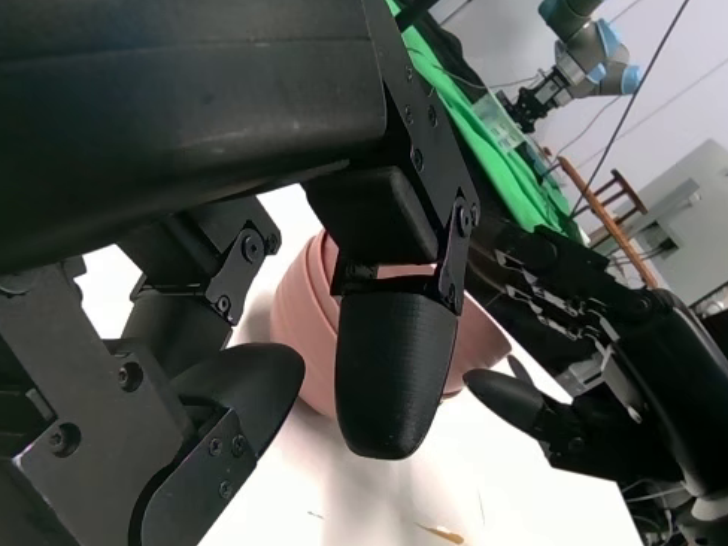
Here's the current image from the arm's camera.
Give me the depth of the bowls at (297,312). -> Approximately 11.8 in.
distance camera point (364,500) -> Approximately 12.5 in.
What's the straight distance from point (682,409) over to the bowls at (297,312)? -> Approximately 7.1 in.
